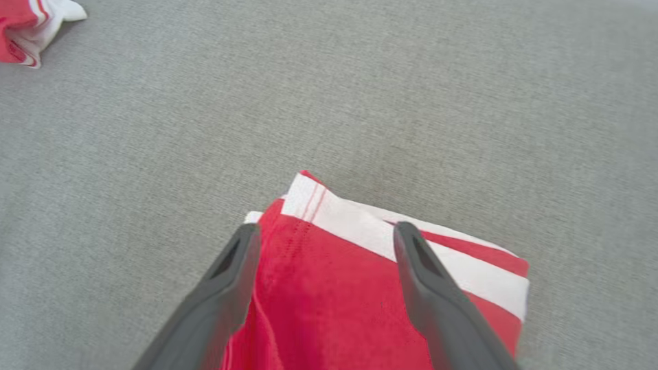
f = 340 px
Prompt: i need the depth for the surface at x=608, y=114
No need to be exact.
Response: Approximately 9 in

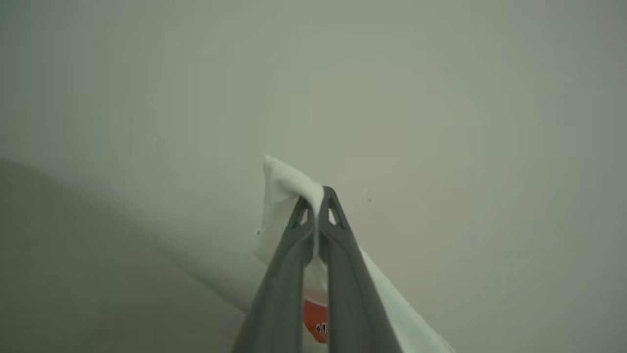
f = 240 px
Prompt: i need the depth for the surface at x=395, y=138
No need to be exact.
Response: Approximately 16 in

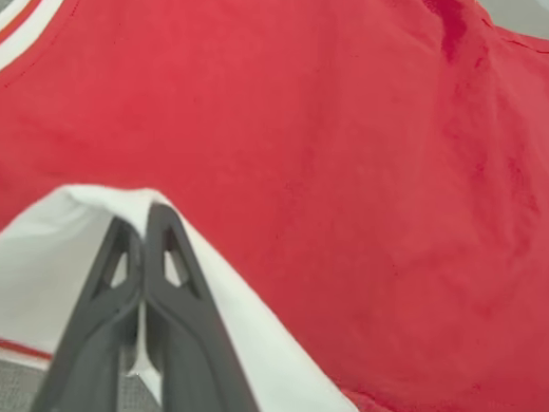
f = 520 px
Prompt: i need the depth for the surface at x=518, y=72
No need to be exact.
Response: Approximately 15 in

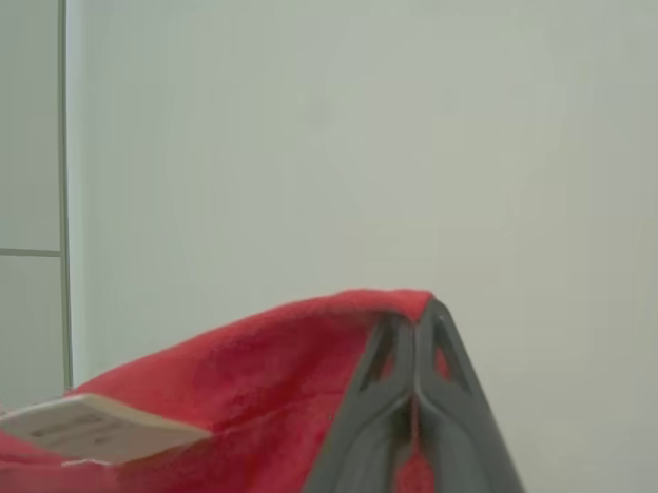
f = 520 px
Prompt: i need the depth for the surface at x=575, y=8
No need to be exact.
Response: Approximately 17 in

